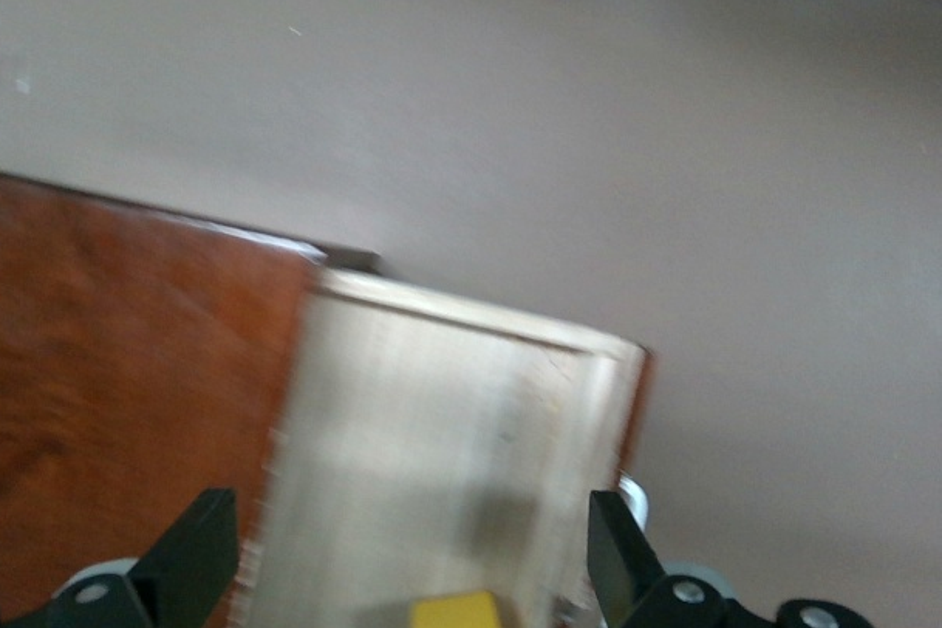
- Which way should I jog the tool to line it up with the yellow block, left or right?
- right
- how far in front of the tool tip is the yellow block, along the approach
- 17.8cm
